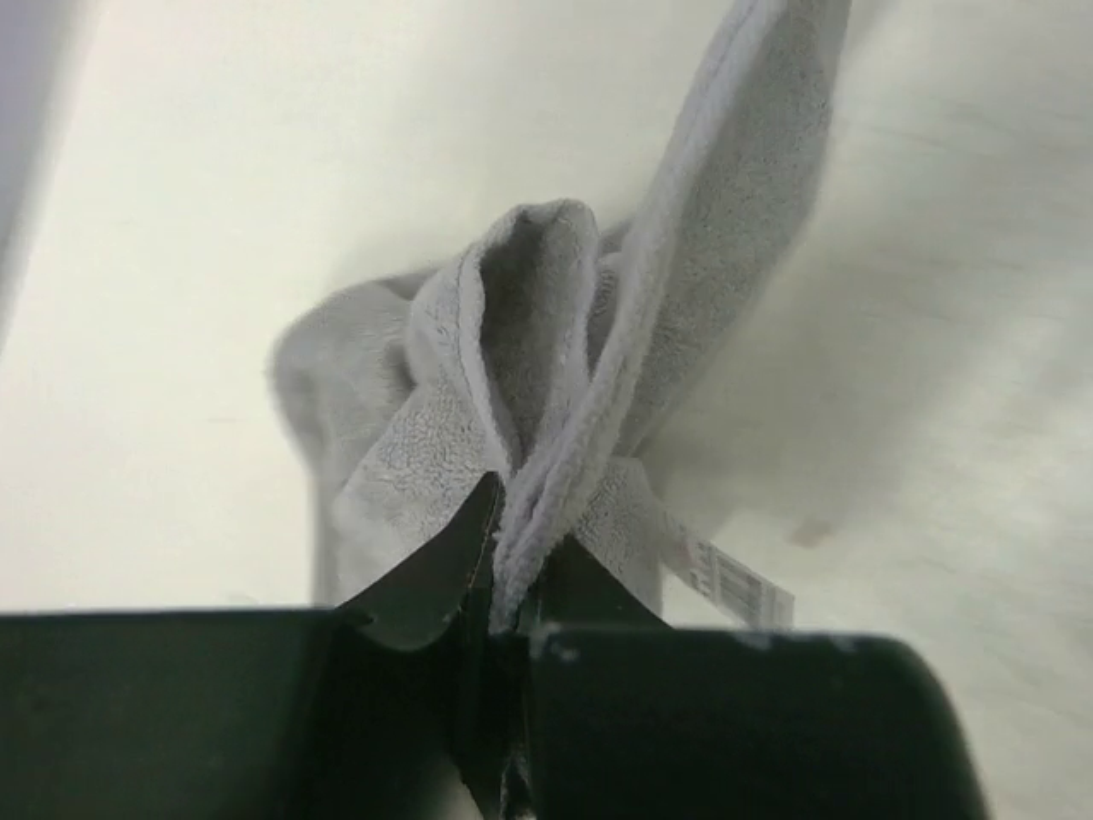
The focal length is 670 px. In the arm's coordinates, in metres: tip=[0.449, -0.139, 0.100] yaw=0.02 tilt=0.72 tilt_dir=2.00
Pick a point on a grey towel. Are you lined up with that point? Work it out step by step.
Grey towel: pixel (555, 325)
Where the gripper would land if lowered straight down: (614, 414)
Gap right in the picture ≈ -0.003 m
Gap up in the picture ≈ 0.035 m
Picture right, in the arm's axes = (cos(yaw), sin(yaw)) = (cos(0.02), sin(0.02)) = (1.000, 0.020)
Picture up, in the arm's axes = (-sin(yaw), cos(yaw)) = (-0.020, 1.000)
Move = gap right × picture right + gap up × picture up = -0.003 × (1.000, 0.020) + 0.035 × (-0.020, 1.000) = (-0.004, 0.035) m
New position = tip + move = (0.449, -0.139) + (-0.004, 0.035) = (0.445, -0.104) m
Length of the move = √((-0.004)² + 0.035²) = 0.035 m
Lined up (within 0.02 m)? 0.035 ≥ 0.02, so no
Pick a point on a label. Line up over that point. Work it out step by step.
Label: pixel (738, 590)
Where the gripper would land if lowered straight down: (614, 414)
Gap right in the picture ≈ 0.045 m
Gap up in the picture ≈ -0.056 m
Picture right, in the arm's axes = (cos(yaw), sin(yaw)) = (cos(0.02), sin(0.02)) = (1.000, 0.020)
Picture up, in the arm's axes = (-sin(yaw), cos(yaw)) = (-0.020, 1.000)
Move = gap right × picture right + gap up × picture up = 0.045 × (1.000, 0.020) + (-0.056) × (-0.020, 1.000) = (0.046, -0.055) m
New position = tip + move = (0.449, -0.139) + (0.046, -0.055) = (0.495, -0.194) m
Length of the move = √(0.046² + (-0.055)²) = 0.072 m
Lined up already (within 0.02 m)? 0.072 ≥ 0.02, so no
